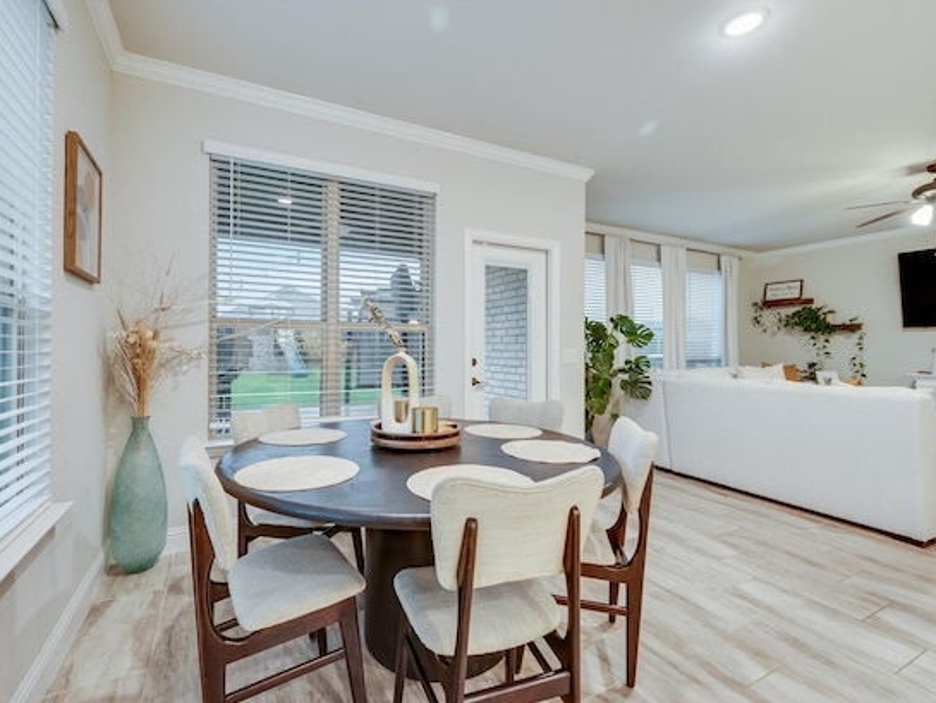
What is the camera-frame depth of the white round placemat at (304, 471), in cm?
139.6
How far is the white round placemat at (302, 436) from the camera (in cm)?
191.5
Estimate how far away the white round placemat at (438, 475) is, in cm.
137.0
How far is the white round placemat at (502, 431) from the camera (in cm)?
207.4
